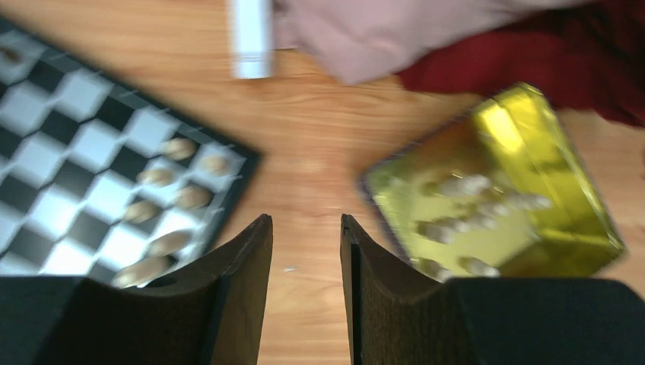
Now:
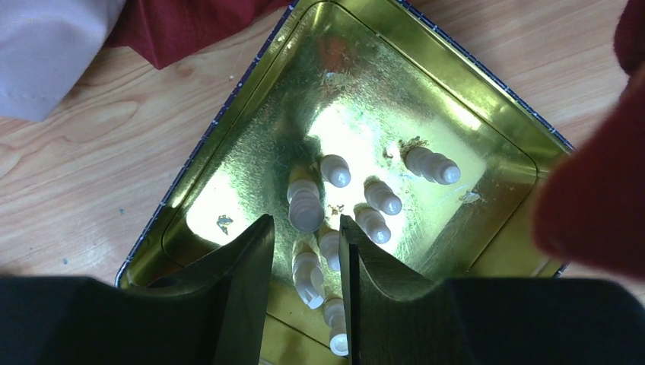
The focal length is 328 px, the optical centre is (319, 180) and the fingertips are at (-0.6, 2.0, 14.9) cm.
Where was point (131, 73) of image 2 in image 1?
[387, 86]
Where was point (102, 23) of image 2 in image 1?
[406, 60]
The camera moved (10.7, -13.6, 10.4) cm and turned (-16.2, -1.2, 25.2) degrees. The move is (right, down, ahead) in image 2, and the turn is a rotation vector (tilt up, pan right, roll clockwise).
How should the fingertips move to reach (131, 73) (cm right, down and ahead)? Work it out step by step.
Same point in image 1: (387, 86)
Lens distortion: small
With the camera's turn undone = (387, 86) rotated by (16.2, 1.2, -25.2) degrees = (329, -50)
Shift in x = 329 - 131 = 198 px
Pixels from centre = 329 - 319 = 10 px
Depth = (focal length × move right - pixels from centre × move ahead) / shift = (328 × 10.7 - 10 × 10.4) / 198 = (3509.6 - 104) / 198 = 3405.6 / 198 = 17.2 cm
Right of the camera ≈ -10.0 cm
Down from the camera ≈ -5.7 cm
From the fingertips = (right, down, depth) - fingertips = (-10.0, -5.7, 17.2) - (-0.6, 2.0, 14.9) = (-9.4, -7.7, 2.3) cm
Would the fingertips close on that exact spot? no
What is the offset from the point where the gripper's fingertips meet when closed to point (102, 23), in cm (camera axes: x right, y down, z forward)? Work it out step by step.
Same point in image 1: (406, 60)
Lens distortion: small
With the camera's turn undone = (406, 60) rotated by (16.2, 1.2, -25.2) degrees = (336, -93)
Shift in x = 336 - 102 = 234 px
Pixels from centre = 336 - 319 = 17 px
Depth = (focal length × move right - pixels from centre × move ahead) / shift = (328 × 10.7 - 17 × 10.4) / 234 = (3509.6 - 176.8) / 234 = 3332.8 / 234 = 14.2 cm
Right of the camera = (x - centre x) × depth / focal length = (102 - 319) × 14.2 / 328 = -9.4 cm
Down from the camera = (y - centre y) × depth / focal length = (23 - 180) × 14.2 / 328 = -6.8 cm
From the fingertips = (right, down, depth) - fingertips = (-9.4, -6.8, 14.2) - (-0.6, 2.0, 14.9) = (-8.8, -8.8, -0.7) cm
Would the fingertips close on that exact spot? no
